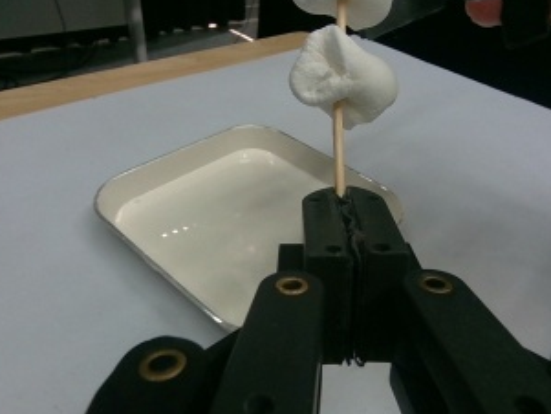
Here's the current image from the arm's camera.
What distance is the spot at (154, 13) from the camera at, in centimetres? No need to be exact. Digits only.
216
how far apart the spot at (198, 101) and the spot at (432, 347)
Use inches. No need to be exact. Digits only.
14
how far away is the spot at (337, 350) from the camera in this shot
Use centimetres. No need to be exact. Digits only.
8
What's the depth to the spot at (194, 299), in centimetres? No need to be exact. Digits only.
19
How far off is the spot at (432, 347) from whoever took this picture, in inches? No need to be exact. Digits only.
2
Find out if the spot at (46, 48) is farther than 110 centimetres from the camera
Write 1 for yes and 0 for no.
1
